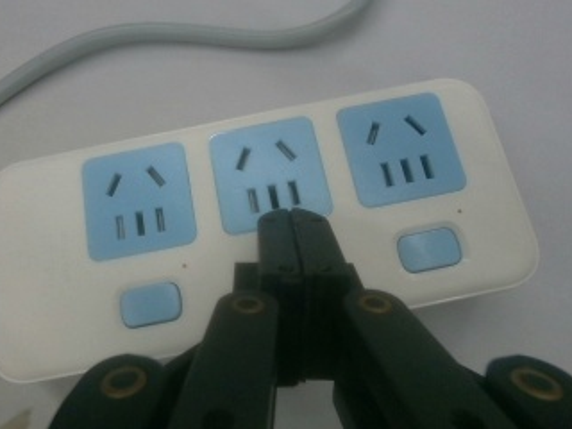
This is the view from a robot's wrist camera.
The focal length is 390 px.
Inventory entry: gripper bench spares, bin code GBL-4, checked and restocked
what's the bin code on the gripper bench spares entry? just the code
GBL-4
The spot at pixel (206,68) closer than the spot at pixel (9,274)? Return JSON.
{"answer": false}
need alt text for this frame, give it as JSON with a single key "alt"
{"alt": "Black gripper in front of a white and blue power strip on a pale surface"}
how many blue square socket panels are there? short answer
Three
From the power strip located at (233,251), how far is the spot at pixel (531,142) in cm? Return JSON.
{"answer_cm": 12.7}
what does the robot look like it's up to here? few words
Probably reaching toward the power strip
